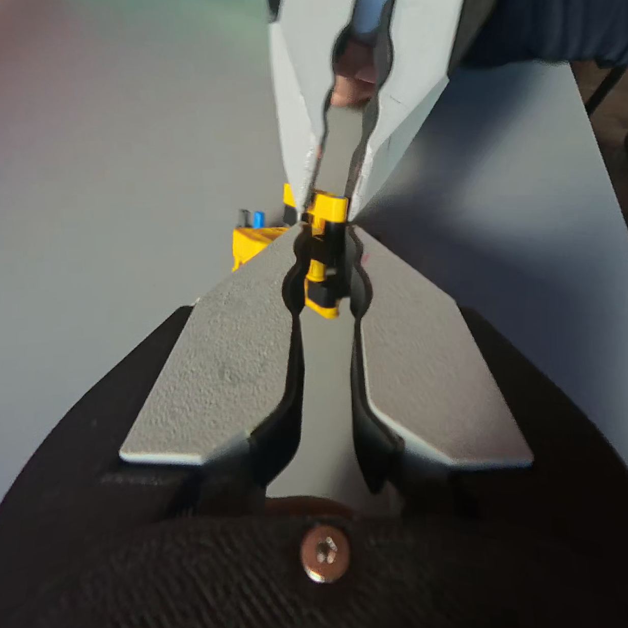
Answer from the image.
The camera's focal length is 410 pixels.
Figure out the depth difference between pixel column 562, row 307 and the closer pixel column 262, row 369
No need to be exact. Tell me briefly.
By about 0.13 metres.
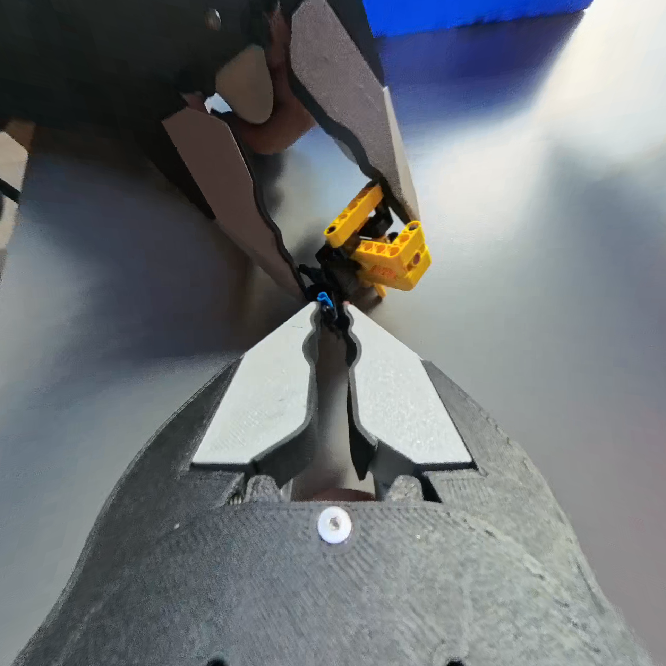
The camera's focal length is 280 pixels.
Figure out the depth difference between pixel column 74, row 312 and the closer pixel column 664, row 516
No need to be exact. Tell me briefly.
By about 0.05 metres.
